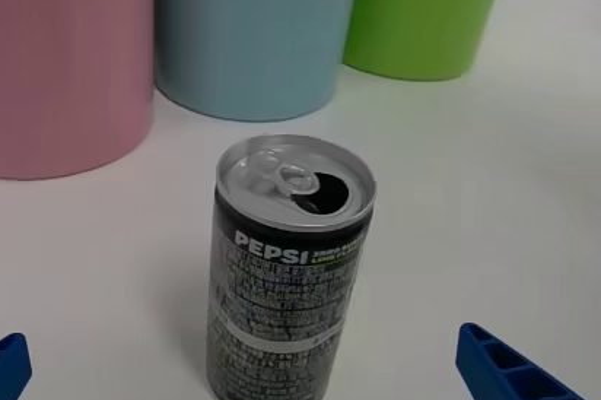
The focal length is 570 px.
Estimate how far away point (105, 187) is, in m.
0.346
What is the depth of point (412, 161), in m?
0.393
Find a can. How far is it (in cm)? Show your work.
Position in the image: (288, 298)
Edges: (208, 273), (354, 286)
Size in pixels = √((354 − 208)² + (286 − 273)²) = 147 px
Real size ≈ 5.1 cm
Distance = focal length × real size / size in pixels = 570 × 5.1 / 147 = 19.8 cm
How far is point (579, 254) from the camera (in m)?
0.322
